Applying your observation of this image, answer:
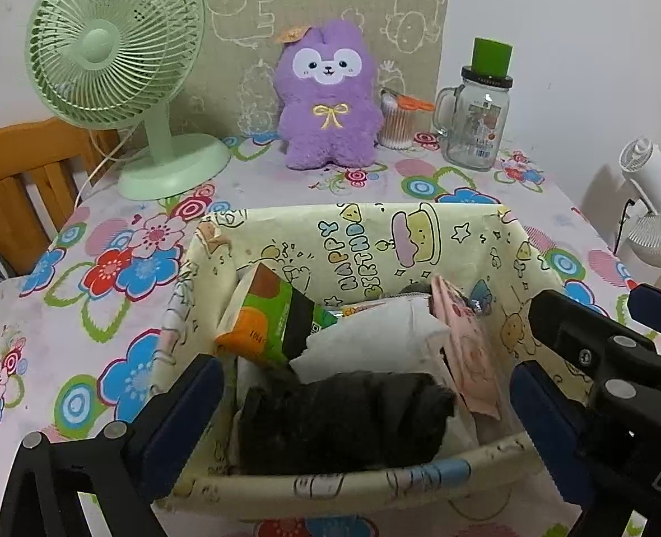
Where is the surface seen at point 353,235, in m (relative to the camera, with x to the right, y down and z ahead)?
(0.014, -0.020, 0.206)

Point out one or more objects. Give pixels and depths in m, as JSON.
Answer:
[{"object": "box", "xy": [339, 481], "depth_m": 0.093}, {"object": "black bag", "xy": [345, 420], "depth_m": 0.124}, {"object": "green carton", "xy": [272, 316], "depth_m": 0.185}, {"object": "purple plush", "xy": [328, 98], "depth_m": 0.392}, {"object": "white pack", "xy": [378, 336], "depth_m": 0.154}]

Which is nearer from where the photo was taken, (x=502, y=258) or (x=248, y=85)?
(x=502, y=258)

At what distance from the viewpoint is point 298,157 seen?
0.424 metres

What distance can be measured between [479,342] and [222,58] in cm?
51.8

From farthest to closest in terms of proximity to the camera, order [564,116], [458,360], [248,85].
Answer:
[564,116], [248,85], [458,360]

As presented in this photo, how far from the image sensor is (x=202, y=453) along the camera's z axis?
13.0cm

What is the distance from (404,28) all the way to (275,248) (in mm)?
441

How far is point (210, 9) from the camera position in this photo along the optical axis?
385mm

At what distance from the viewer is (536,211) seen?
1.225ft

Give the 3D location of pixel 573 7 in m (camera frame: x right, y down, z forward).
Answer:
(0.420, -0.470, 0.362)

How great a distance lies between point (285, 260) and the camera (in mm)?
213

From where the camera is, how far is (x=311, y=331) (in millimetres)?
204

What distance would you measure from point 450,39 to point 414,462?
56.8 cm

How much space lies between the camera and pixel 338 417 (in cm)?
12.6

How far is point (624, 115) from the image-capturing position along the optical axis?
0.499m

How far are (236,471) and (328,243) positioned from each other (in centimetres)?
14.1

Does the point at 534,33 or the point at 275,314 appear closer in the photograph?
the point at 275,314
